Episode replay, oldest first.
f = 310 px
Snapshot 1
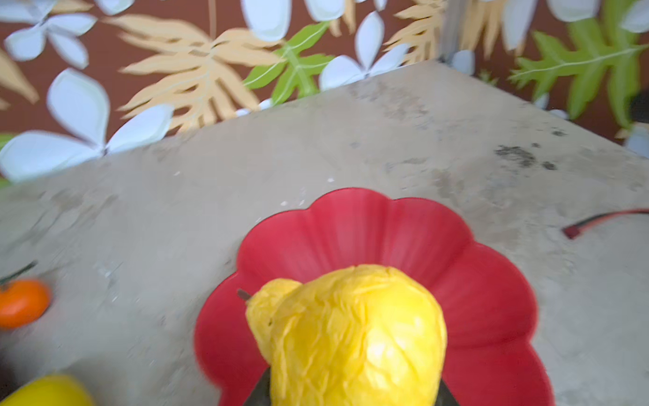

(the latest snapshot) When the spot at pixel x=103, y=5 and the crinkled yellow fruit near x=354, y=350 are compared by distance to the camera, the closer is the crinkled yellow fruit near x=354, y=350.
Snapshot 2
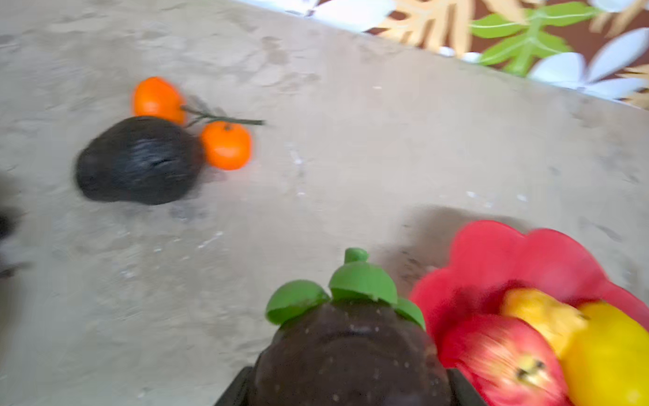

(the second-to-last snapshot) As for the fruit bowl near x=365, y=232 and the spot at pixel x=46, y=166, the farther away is the spot at pixel x=46, y=166.
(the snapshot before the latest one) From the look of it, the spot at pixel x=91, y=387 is 26 cm from the camera.
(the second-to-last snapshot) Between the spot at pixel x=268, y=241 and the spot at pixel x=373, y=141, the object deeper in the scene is the spot at pixel x=373, y=141.
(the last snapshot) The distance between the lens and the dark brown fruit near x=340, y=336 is 7 cm.
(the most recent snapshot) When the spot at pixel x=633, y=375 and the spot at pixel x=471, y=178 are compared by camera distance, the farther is the spot at pixel x=471, y=178.
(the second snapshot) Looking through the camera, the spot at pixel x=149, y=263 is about 23 cm away.
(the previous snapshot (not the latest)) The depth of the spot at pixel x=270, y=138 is 51 cm.
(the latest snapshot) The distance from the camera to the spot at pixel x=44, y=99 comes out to 28 cm.
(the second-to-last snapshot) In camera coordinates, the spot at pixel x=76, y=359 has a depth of 28 cm.
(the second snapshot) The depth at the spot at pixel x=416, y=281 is 27 cm.
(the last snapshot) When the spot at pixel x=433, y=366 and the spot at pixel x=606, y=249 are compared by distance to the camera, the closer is the spot at pixel x=433, y=366.
